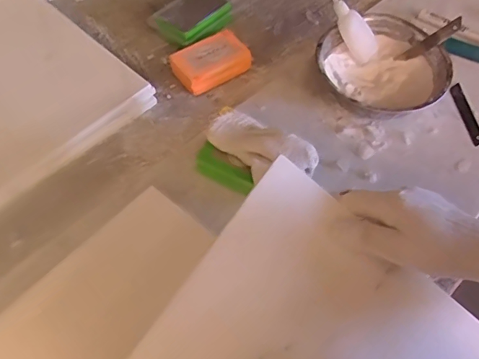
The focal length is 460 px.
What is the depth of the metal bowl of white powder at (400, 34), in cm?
59.1
